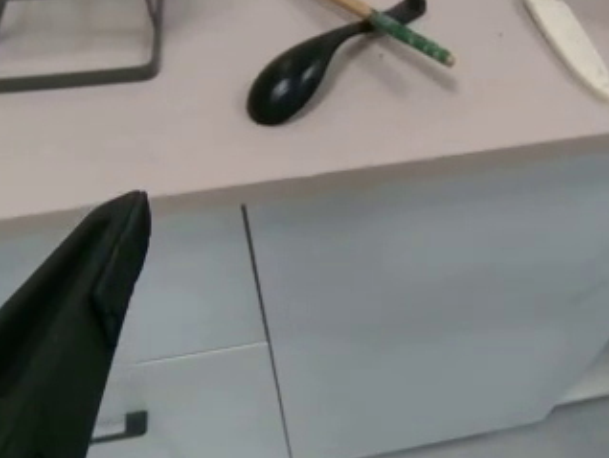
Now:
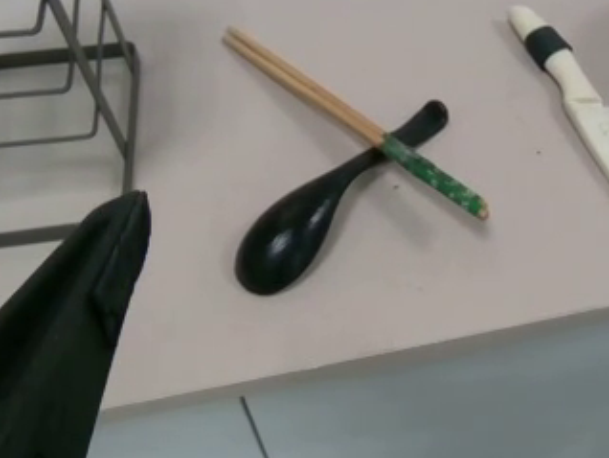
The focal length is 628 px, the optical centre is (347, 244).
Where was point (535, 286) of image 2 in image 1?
[491, 125]
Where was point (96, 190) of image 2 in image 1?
[130, 50]
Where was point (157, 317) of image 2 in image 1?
[181, 138]
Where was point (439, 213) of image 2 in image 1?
[416, 74]
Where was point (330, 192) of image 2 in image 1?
[322, 53]
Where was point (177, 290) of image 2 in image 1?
[197, 120]
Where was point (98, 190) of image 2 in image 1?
[132, 51]
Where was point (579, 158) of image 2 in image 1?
[534, 39]
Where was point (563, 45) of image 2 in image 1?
out of view
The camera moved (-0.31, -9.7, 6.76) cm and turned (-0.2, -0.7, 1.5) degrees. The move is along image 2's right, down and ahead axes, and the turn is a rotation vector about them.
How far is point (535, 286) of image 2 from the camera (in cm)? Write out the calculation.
Match in image 1: (491, 125)
Lens distortion: small
With the camera's turn undone = (491, 125) rotated by (0.2, 0.7, -1.5) degrees = (496, 119)
Shift in y = 119 - 286 = -167 px
Pixels from centre = 119 - 244 = -125 px
Depth = (focal length * move down - pixels from centre * move ahead) / shift = (628 * (-9.7) - (-125) * 6.76) / (-167) = (-6091.6 - (-845)) / (-167) = -5246.6 / (-167) = 31.4 cm
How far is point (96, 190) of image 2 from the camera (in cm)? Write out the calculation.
Match in image 1: (130, 50)
Lens distortion: small
With the camera's turn undone = (130, 50) rotated by (0.2, 0.7, -1.5) degrees = (133, 54)
Shift in y = 54 - 190 = -136 px
Pixels from centre = 54 - 244 = -190 px
Depth = (focal length * move down - pixels from centre * move ahead) / shift = (628 * (-9.7) - (-190) * 6.76) / (-136) = (-6091.6 - (-1284.4)) / (-136) = -4807.2 / (-136) = 35.3 cm
